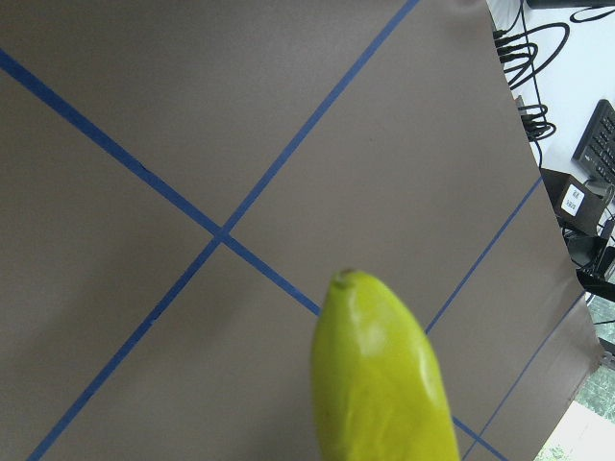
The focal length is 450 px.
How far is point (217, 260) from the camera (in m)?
0.436
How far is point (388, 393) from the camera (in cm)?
13.1
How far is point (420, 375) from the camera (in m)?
0.129
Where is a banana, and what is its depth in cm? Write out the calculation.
Location: (379, 396)
Opposite edges: (311, 365), (437, 365)
Size in the image = 437 - 311 = 126 px
Real size ≈ 3.8 cm
Depth = focal length * real size / size in the image = 450 * 3.8 / 126 = 13.6 cm
